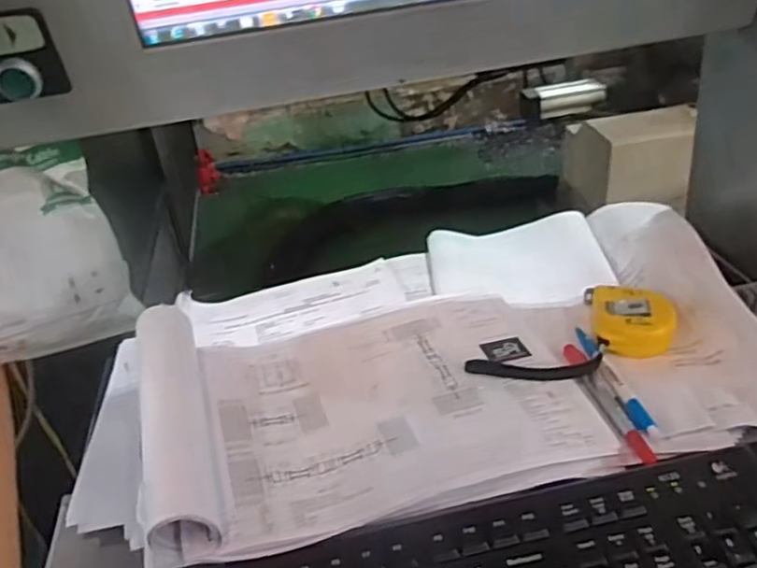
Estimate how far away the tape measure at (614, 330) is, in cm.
54.0
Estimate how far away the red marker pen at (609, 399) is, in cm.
50.4
